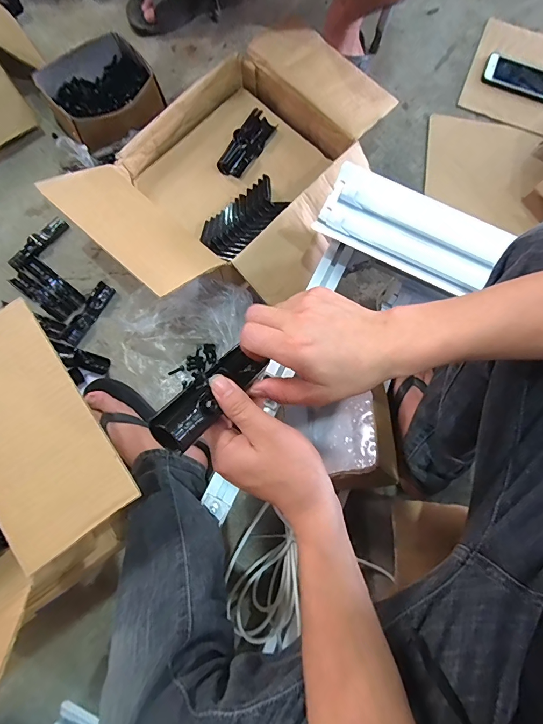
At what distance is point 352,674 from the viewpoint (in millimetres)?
251

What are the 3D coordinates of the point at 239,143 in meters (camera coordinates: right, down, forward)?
(-0.059, -0.400, 0.688)

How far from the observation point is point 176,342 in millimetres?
698

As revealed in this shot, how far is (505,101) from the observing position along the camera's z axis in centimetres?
83.7

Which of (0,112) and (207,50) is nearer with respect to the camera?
(0,112)

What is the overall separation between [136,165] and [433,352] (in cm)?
64.0

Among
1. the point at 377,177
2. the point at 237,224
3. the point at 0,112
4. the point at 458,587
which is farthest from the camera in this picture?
the point at 0,112

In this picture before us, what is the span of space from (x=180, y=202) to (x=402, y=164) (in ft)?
1.584

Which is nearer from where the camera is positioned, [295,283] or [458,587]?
[458,587]

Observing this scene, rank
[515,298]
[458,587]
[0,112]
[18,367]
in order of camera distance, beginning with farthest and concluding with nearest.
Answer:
[0,112] > [18,367] > [458,587] > [515,298]

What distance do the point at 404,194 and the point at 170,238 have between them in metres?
0.357

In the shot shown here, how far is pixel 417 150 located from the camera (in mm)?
812

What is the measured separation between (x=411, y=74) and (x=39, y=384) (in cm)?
101.6

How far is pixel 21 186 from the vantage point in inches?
30.18

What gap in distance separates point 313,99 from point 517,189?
47.6 centimetres

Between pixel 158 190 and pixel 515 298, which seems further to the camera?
pixel 158 190

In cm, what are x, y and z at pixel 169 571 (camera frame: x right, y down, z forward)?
(-10.6, 21.6, 38.7)

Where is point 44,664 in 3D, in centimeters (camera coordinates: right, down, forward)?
(-36.3, 48.4, 60.1)

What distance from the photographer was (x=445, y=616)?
342 millimetres

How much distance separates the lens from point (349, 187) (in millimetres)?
547

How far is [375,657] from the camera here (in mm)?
262

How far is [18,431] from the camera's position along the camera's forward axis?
1.294 ft

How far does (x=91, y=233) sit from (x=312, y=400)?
42.3 centimetres
